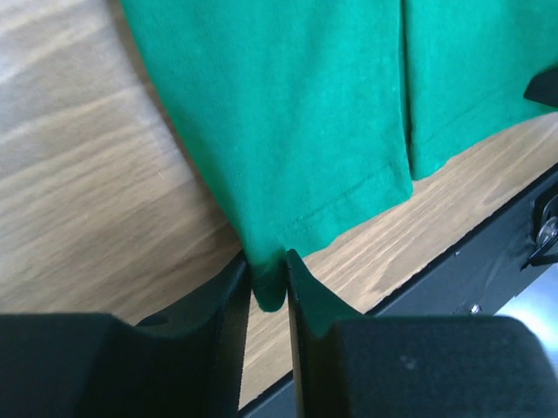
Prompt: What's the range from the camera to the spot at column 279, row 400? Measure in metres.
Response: Around 0.207 metres.

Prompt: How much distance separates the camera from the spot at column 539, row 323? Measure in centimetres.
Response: It's about 42.5 centimetres away.

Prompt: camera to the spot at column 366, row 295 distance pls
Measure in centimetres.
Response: About 21.4 centimetres.

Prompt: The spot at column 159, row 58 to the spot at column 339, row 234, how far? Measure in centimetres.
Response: Estimated: 11.5 centimetres.

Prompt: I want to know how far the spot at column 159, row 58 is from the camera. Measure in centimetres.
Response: About 10.2 centimetres from the camera.

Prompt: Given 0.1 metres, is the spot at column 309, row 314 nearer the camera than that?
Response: yep

